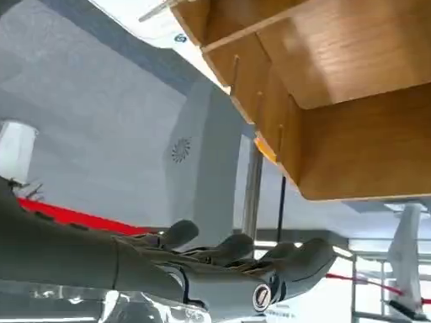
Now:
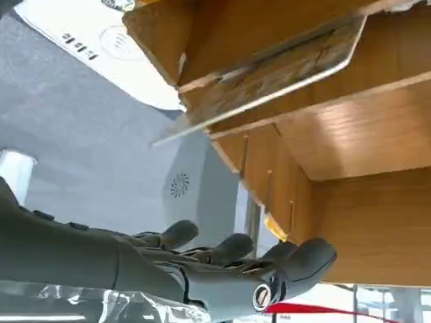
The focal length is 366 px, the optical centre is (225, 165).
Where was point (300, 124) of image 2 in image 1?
[288, 45]
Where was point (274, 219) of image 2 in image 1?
[264, 139]
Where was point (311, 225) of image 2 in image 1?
[300, 150]
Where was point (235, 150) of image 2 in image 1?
[226, 67]
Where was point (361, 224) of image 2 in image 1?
[347, 145]
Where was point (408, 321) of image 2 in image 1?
[405, 288]
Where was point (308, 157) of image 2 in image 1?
[298, 84]
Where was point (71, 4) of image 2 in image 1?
out of view
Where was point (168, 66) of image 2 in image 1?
out of view
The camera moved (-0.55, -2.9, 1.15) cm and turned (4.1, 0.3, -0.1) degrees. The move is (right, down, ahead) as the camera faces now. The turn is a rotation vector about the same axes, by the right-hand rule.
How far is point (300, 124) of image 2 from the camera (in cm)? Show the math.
Same point in image 1: (288, 45)
Lens distortion: small
Corrected for the turn = (288, 45) rotated by (-4.1, -0.3, 0.1) degrees = (285, 74)
Parallax in y = 74 - 124 = -50 px
Pixels from centre = 74 - 165 = -91 px
Depth = (focal length * move down - pixels from centre * move ahead) / parallax = (366 * (-2.9) - (-91) * 1.15) / (-50) = (-1061.4 - (-104.65)) / (-50) = -956.75 / (-50) = 19.1 cm
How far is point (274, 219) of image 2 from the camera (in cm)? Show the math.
Same point in image 1: (264, 139)
Lens distortion: small
Corrected for the turn = (264, 139) rotated by (-4.1, -0.3, 0.1) degrees = (262, 165)
Parallax in y = 165 - 219 = -54 px
Pixels from centre = 165 - 165 = 0 px
Depth = (focal length * move down - pixels from centre * move ahead) / parallax = (366 * (-2.9) - 0 * 1.15) / (-54) = (-1061.4 - 0) / (-54) = -1061.4 / (-54) = 19.7 cm
